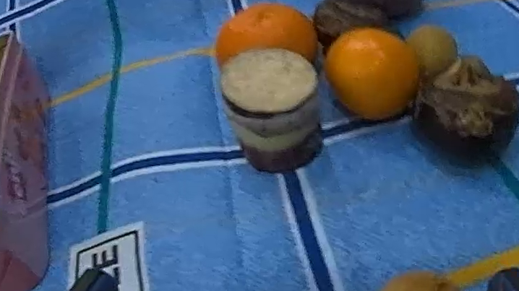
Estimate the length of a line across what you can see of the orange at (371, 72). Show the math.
Physical span ≈ 3.8 cm
Opposite edges: (371, 28), (371, 119)
Span in pixels = 119 - 28 = 91 px
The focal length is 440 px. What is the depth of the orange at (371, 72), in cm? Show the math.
Distance = focal length * physical span / span in pixels = 440 * 3.8 / 91 = 18.4 cm
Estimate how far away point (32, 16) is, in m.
0.254
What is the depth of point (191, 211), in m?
0.164
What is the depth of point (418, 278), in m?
0.114
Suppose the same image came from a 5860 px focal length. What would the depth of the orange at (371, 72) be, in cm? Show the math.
Distance = focal length * physical span / span in pixels = 5860 * 3.8 / 91 = 244.7 cm
